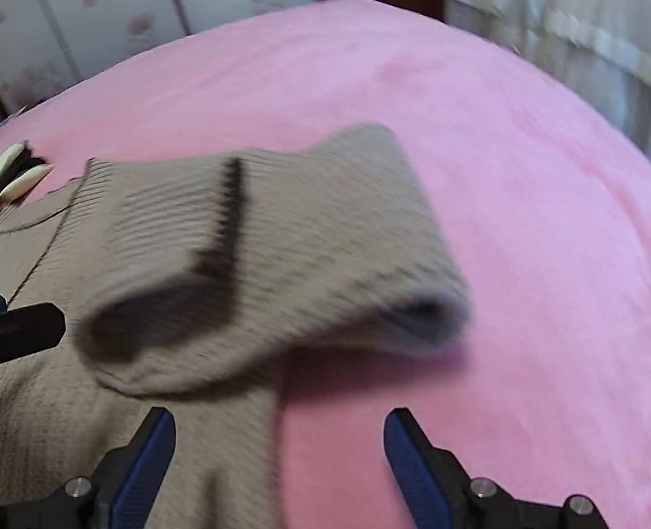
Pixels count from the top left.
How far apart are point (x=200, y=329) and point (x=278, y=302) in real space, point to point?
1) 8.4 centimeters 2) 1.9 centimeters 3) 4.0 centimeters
3)
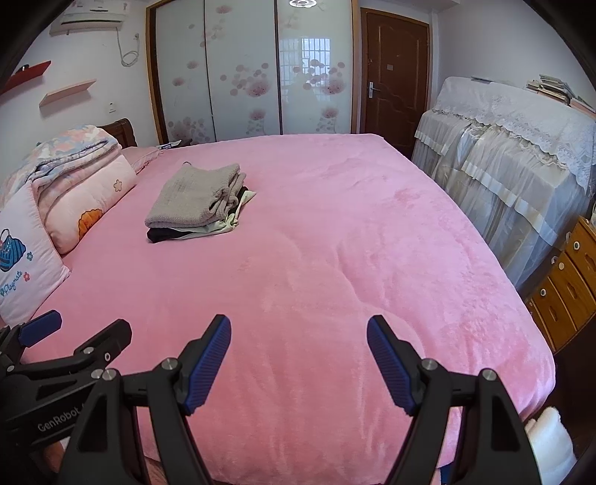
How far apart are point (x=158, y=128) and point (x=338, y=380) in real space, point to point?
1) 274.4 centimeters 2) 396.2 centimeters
1)
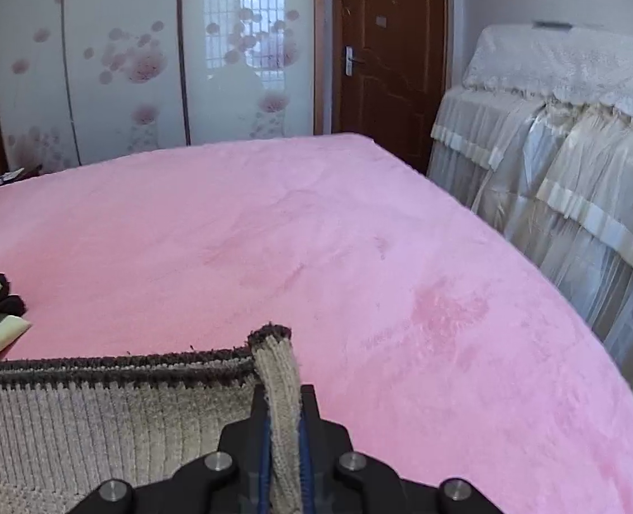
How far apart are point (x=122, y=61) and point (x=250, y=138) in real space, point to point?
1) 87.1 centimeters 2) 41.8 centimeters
1)
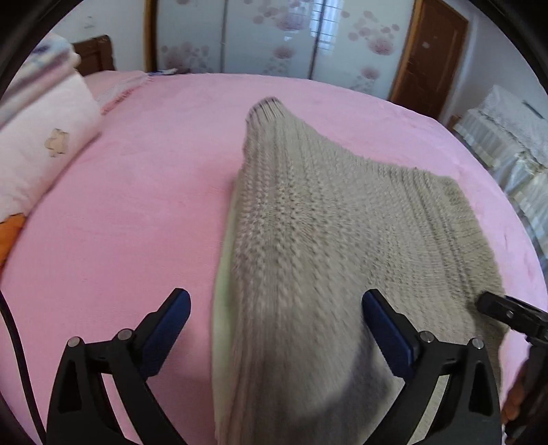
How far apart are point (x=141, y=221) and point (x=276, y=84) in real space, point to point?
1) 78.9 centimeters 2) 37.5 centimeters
1)
